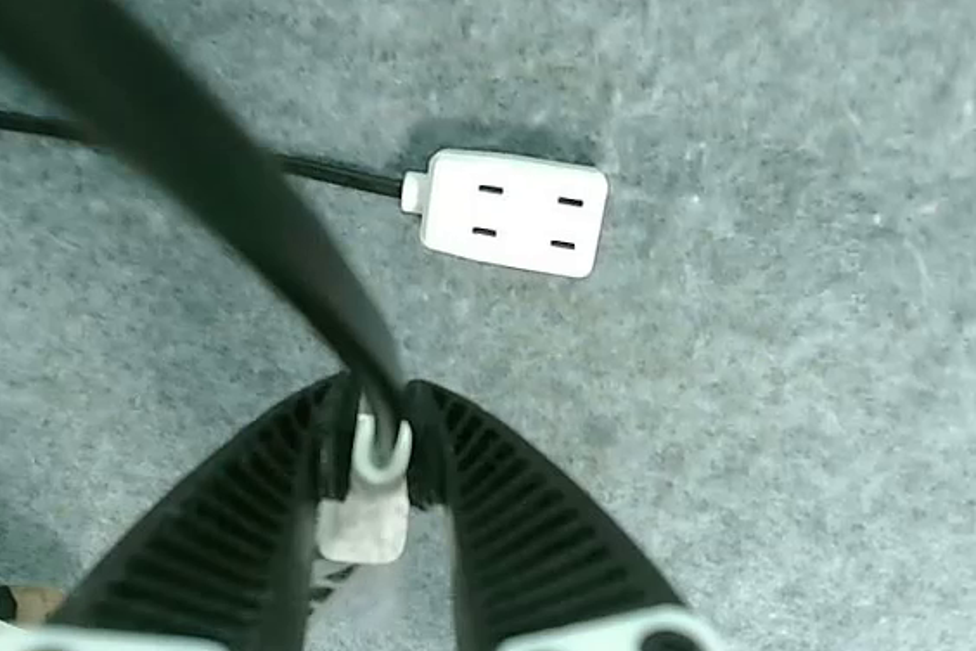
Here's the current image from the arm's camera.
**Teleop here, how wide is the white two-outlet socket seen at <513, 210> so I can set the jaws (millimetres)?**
Best guess: 30 mm.

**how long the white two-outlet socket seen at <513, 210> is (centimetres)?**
It's 5.7 cm long.

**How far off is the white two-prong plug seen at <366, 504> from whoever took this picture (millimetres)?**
Looks like 119 mm.

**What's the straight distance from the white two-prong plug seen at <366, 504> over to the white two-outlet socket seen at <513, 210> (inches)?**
That's roughly 4.3 in.

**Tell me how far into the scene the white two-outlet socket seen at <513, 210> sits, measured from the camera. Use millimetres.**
212 mm from the camera.

